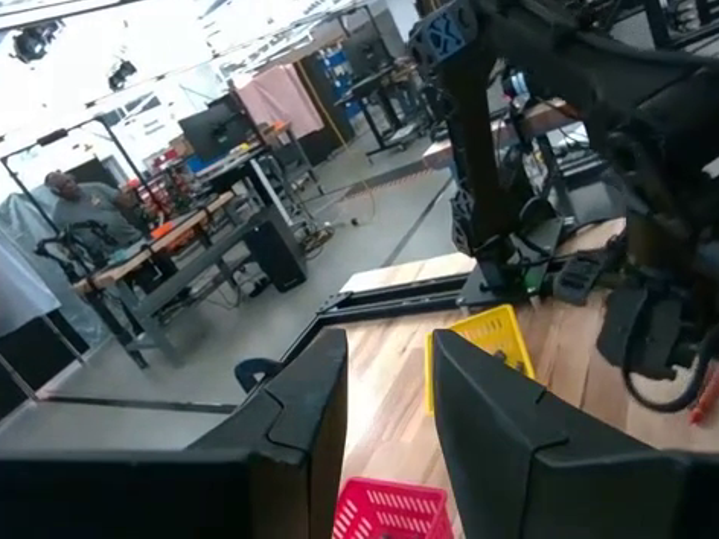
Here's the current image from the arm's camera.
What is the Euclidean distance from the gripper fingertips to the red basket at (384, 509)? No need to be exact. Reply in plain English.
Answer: It's 408 mm.
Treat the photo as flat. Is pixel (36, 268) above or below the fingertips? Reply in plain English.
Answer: Pixel (36, 268) appears above the fingertips in the photo.
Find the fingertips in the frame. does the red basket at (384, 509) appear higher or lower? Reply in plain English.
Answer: In the frame, the red basket at (384, 509) appears lower than the fingertips.
